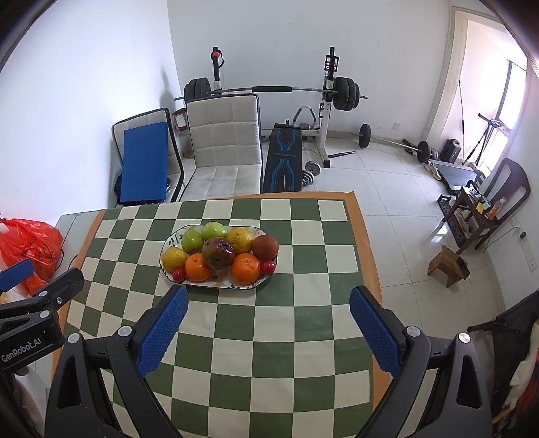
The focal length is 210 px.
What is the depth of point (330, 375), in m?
0.32
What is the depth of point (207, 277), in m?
0.42
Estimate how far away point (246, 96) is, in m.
0.90
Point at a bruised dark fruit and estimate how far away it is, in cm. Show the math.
Pixel: (218, 252)
Opposite edges: (210, 239), (226, 268)
Size in pixels = sqrt((226 - 210)^2 + (268 - 239)^2) = 33 px
True size: about 6.6 cm
Depth = focal length * true size / size in pixels = 210 * 6.6 / 33 = 42.0 cm
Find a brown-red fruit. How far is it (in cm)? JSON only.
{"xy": [264, 247], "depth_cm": 42.3}
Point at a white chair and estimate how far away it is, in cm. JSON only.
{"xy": [223, 144], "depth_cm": 109.3}
